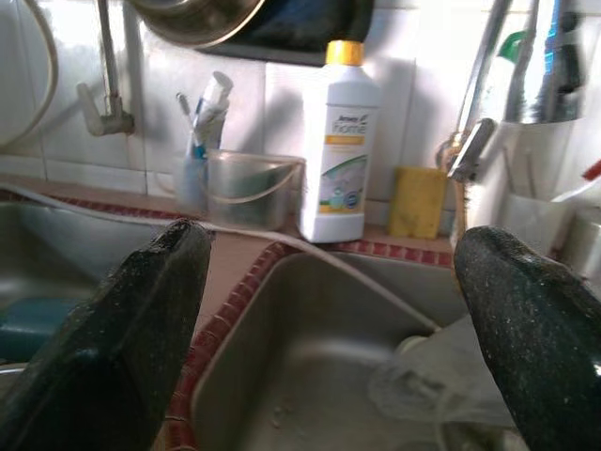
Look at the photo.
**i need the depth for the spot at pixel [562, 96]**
265mm

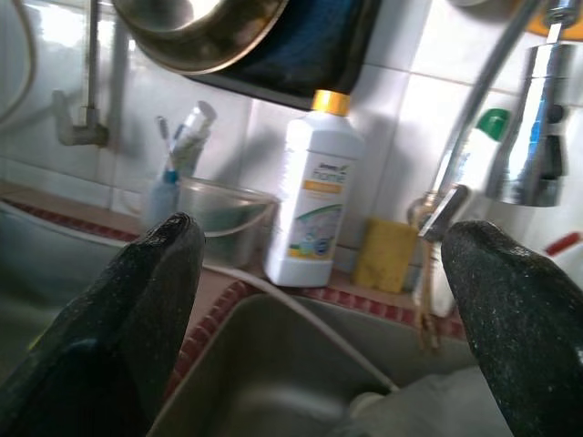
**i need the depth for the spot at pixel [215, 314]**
349mm

